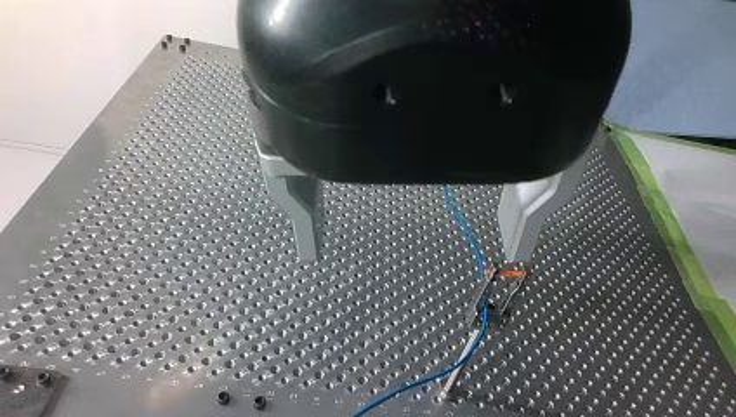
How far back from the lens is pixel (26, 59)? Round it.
Approx. 1.4 metres.

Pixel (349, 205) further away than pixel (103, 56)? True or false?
False.

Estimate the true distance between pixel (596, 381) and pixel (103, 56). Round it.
Approx. 1.4 metres.

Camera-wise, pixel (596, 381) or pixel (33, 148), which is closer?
Pixel (596, 381).

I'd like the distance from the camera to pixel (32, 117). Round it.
Approx. 1.5 metres.

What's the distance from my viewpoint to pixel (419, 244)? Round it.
Approx. 0.6 metres.

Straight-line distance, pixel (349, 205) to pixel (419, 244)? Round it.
Approx. 0.1 metres.

